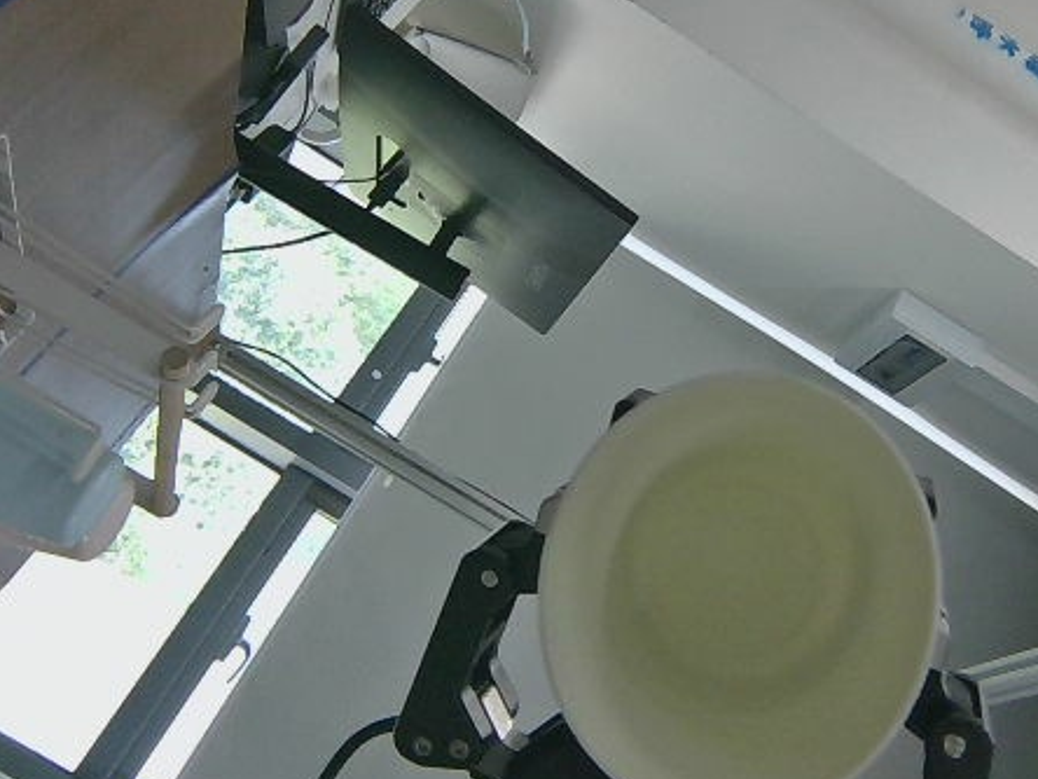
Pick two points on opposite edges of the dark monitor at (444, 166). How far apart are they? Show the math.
Actual size ~ 31.5 cm
Endpoints: (339, 86), (590, 277)
Size in pixels = sqrt((590 - 339)**2 + (277 - 86)**2) = 315 px
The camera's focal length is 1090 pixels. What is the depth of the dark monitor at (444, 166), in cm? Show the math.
Distance from the camera = focal length * actual size / size in pixels = 1090 * 31.5 / 315 = 109.0 cm
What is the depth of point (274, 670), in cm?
225.8
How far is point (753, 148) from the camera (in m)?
2.49
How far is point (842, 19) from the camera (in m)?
2.47
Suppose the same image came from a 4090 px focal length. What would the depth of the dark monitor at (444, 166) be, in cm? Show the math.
Distance from the camera = focal length * actual size / size in pixels = 4090 * 31.5 / 315 = 409.0 cm
